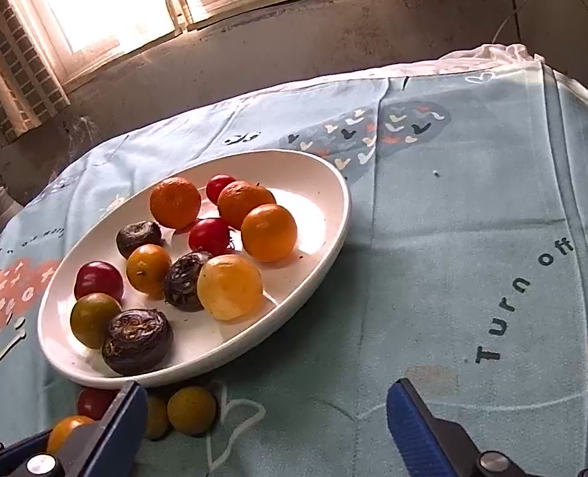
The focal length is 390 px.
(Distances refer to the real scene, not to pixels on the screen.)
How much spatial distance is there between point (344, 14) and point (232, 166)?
799mm

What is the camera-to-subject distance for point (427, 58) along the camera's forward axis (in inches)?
37.58

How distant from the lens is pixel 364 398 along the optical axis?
0.165 metres

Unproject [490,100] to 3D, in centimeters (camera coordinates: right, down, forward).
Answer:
(20.5, -14.9, 34.7)

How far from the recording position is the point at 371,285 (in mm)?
220

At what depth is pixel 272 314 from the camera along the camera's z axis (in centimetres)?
18.1

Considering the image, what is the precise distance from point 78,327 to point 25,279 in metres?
0.211

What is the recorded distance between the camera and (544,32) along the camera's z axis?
79.7 centimetres

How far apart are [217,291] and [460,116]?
0.279 meters

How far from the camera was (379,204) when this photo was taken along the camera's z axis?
0.277 m

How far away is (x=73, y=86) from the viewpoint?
3.516 feet

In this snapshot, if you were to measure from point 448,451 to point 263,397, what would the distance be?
12.2 cm

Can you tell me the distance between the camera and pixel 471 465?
0.069 metres

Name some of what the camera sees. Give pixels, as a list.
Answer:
- plate [326, 254]

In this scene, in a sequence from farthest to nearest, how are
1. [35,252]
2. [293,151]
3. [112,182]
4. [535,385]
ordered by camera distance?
[112,182] → [35,252] → [293,151] → [535,385]

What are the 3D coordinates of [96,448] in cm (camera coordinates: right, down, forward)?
(-4.7, 4.9, 7.3)

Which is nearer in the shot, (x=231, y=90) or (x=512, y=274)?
(x=512, y=274)

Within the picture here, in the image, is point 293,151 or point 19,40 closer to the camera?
point 293,151
